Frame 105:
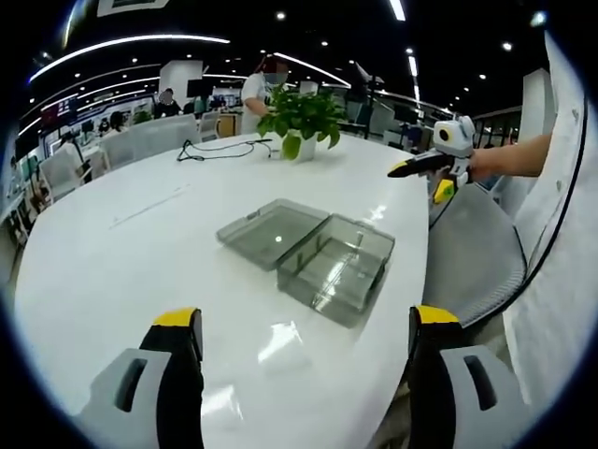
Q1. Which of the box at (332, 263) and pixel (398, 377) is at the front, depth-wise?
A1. pixel (398, 377)

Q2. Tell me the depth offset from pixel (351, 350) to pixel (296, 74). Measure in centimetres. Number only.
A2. 414.5

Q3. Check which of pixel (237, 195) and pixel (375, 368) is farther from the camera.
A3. pixel (237, 195)

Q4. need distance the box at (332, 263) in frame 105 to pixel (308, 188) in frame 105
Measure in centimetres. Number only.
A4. 28.6

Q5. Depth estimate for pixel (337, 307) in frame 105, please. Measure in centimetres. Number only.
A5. 19.8

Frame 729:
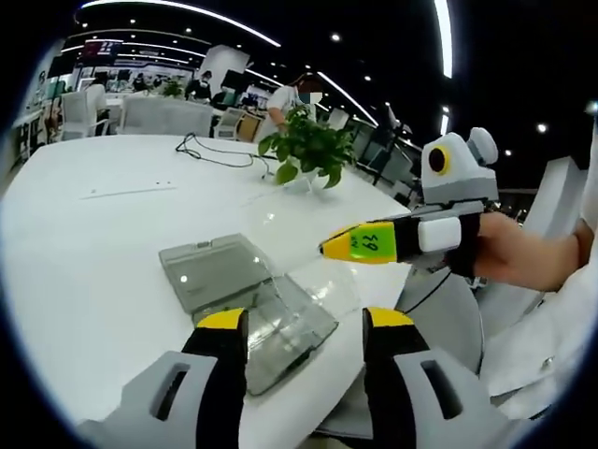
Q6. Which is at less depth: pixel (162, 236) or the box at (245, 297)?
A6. box at (245, 297)

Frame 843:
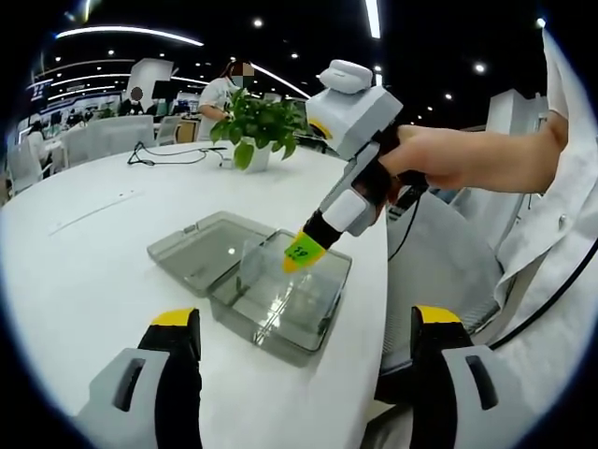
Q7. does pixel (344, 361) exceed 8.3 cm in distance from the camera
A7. yes

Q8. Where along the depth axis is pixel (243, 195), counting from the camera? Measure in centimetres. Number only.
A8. 49.0

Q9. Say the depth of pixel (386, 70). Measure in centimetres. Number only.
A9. 297.8

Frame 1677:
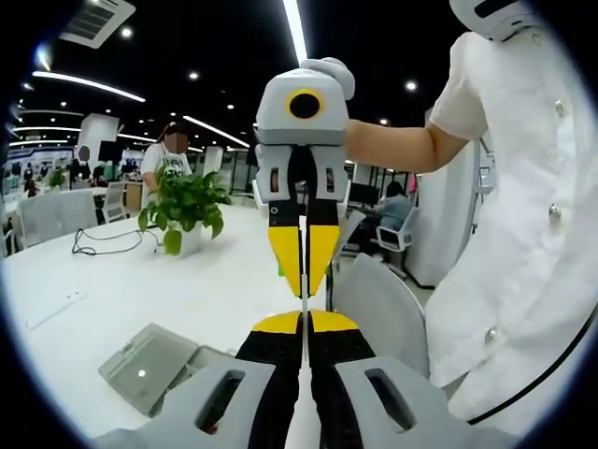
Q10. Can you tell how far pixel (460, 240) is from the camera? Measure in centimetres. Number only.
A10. 141.8

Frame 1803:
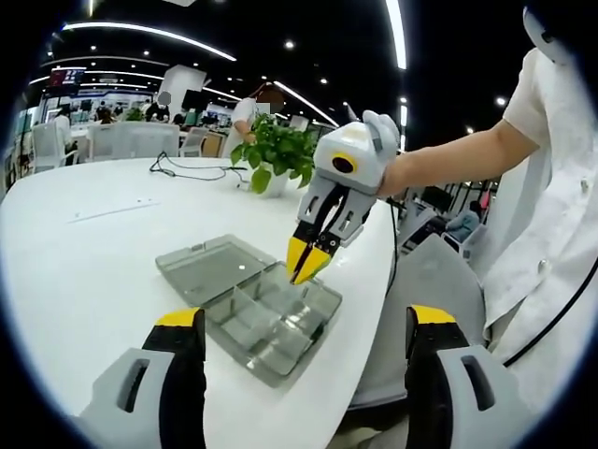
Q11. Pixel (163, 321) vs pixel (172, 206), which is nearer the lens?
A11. pixel (163, 321)

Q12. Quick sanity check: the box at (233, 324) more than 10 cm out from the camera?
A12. yes

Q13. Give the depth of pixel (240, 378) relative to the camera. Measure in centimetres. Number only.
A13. 15.5

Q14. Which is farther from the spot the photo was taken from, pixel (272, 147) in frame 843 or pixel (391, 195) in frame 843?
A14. pixel (272, 147) in frame 843

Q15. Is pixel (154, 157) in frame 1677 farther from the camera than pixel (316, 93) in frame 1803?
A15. no

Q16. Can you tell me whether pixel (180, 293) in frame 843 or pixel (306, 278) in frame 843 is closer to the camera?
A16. pixel (180, 293) in frame 843

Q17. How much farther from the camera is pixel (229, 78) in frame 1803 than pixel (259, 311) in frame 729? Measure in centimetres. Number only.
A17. 387.2

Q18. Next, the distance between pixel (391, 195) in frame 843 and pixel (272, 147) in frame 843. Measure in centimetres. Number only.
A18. 65.4

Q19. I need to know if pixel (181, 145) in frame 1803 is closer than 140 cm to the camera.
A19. no

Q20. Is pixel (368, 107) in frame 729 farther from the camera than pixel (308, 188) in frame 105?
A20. yes

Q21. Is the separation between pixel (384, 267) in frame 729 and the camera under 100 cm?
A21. yes

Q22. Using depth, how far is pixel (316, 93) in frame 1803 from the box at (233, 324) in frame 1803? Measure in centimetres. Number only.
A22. 543.3

